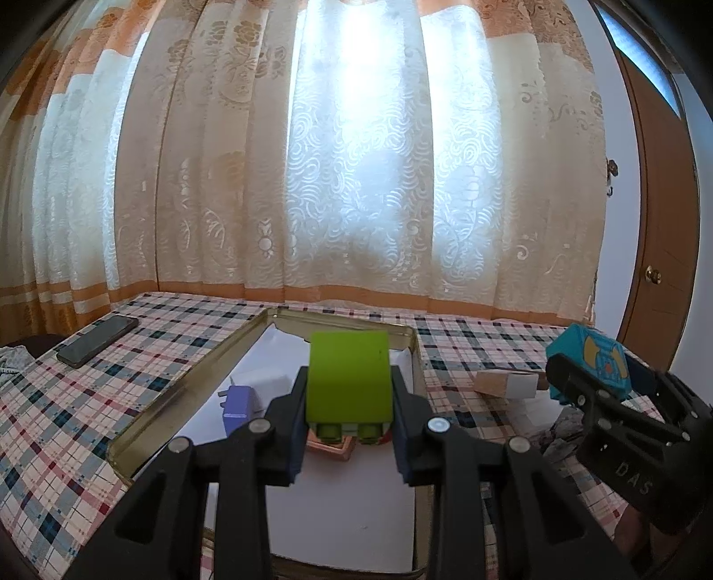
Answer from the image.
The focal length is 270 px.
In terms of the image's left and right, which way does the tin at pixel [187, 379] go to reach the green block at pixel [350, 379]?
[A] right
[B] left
A
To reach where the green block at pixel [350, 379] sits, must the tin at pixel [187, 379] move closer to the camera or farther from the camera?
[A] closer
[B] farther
A
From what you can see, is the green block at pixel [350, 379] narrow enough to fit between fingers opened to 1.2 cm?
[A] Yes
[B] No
B
